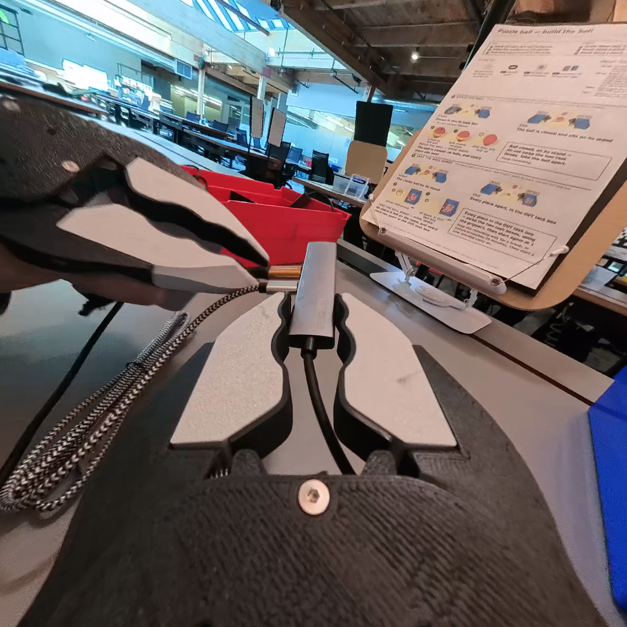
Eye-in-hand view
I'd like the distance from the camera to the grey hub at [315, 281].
0.149 m.
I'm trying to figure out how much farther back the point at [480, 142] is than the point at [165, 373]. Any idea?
0.220 m.
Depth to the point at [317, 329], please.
0.119 m.
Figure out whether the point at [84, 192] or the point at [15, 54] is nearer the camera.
The point at [84, 192].
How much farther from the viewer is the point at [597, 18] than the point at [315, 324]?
2.561 m.
